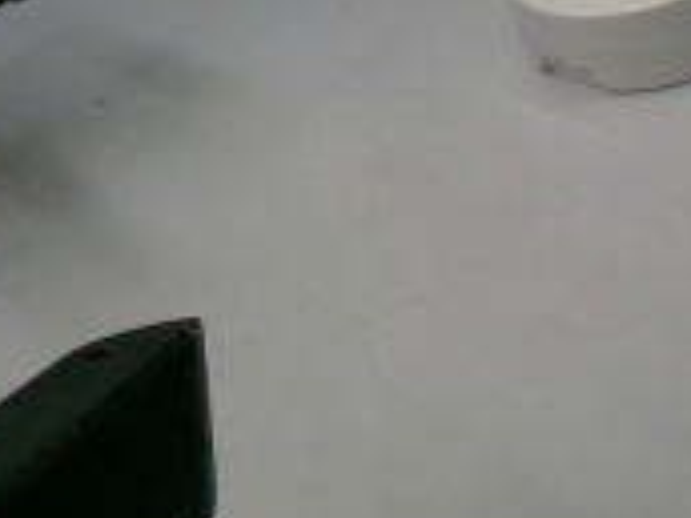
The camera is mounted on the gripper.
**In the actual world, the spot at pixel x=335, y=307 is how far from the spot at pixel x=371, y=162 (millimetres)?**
Looks like 62 millimeters.

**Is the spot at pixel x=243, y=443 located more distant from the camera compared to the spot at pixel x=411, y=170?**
no

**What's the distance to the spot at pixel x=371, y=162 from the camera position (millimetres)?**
302 millimeters or so.

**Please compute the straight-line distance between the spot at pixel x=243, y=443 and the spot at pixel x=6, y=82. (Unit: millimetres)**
I get 318 millimeters.

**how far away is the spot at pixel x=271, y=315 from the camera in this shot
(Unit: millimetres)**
Approximately 274 millimeters.

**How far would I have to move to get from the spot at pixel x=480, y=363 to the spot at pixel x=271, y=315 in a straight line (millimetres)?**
Roughly 76 millimeters.

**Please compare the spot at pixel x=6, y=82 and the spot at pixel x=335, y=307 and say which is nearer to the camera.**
Pretty sure it's the spot at pixel x=335, y=307.

